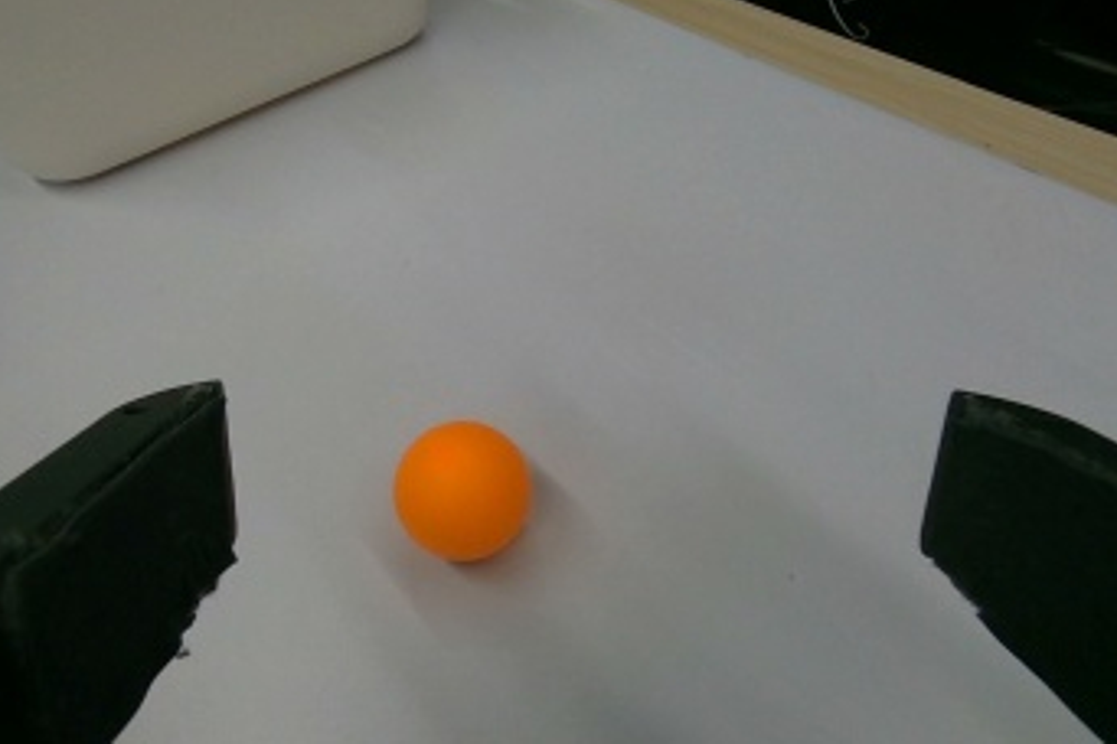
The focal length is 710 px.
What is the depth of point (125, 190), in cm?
34.5
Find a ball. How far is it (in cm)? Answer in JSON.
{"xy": [462, 494], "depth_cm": 19.5}
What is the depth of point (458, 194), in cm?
33.2
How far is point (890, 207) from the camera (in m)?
0.31
